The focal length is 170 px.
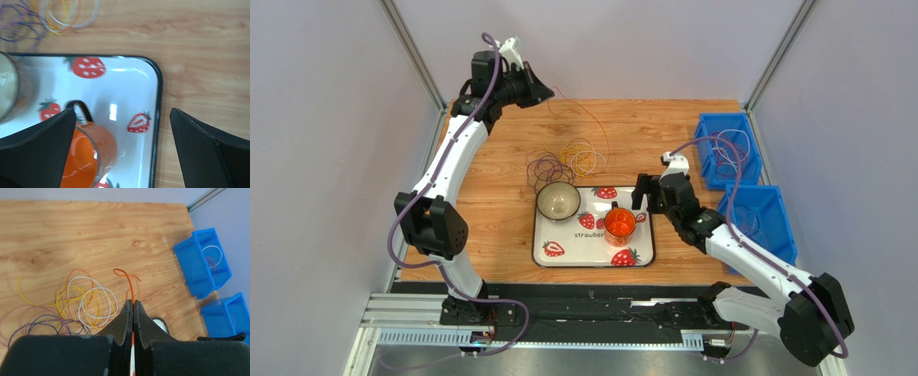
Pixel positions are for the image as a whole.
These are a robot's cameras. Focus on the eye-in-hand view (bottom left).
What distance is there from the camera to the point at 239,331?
67.8cm

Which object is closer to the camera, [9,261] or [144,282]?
[9,261]

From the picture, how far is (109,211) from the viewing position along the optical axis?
54.5cm

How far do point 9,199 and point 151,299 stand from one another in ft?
1.50

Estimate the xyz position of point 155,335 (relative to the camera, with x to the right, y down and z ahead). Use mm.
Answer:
(14, 24, 76)

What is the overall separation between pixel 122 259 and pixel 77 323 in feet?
0.76

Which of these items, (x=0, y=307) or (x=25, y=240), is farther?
(x=25, y=240)

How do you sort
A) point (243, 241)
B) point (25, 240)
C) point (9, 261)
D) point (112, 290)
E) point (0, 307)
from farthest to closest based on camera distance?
1. point (243, 241)
2. point (112, 290)
3. point (25, 240)
4. point (9, 261)
5. point (0, 307)

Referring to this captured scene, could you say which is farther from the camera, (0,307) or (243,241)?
(243,241)

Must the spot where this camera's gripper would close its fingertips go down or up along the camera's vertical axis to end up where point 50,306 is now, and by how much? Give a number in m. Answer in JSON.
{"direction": "down", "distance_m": 0.036}

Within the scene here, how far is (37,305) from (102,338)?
401 millimetres

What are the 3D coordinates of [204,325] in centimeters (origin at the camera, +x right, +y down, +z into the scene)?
(31.8, 17.7, 65.9)

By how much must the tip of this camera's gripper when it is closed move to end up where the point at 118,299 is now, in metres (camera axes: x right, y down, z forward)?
(-0.025, 0.031, 0.343)

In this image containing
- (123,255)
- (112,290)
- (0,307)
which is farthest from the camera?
(123,255)

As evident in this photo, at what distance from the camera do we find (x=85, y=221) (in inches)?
19.35

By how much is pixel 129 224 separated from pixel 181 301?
1.100ft

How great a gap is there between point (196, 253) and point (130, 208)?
27.8 cm

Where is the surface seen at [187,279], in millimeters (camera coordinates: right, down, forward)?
(247, -8, 654)

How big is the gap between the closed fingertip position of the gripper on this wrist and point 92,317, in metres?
0.31

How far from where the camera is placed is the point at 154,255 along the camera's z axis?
0.60m

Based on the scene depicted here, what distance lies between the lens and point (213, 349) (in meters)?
0.03

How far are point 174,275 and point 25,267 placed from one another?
0.48 metres

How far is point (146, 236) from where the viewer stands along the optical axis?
602 millimetres

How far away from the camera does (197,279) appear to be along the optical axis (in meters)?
0.60

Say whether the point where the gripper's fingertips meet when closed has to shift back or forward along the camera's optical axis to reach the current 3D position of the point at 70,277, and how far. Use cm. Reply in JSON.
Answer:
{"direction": "forward", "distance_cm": 28.8}

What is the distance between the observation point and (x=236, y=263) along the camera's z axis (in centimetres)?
72.0

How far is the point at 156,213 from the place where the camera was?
658 millimetres
